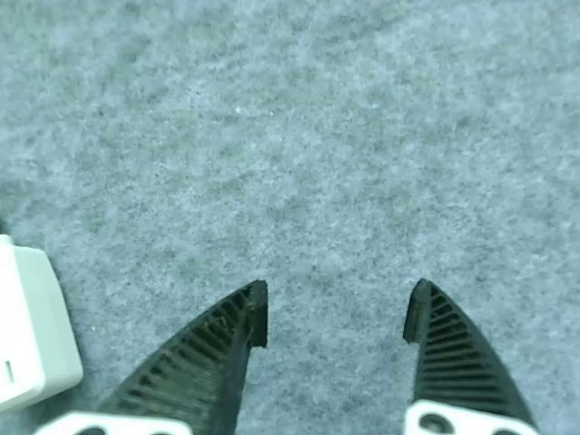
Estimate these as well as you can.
1. Report the point-to-point distance between point (285, 123) and the white socket block @ (27, 327). (Unit: mm)
104 millimetres
2. How far is it from point (331, 312) over to point (116, 51), in mm?
124 millimetres
3. which one closer to camera, point (68, 72) or the white socket block @ (27, 327)?
the white socket block @ (27, 327)
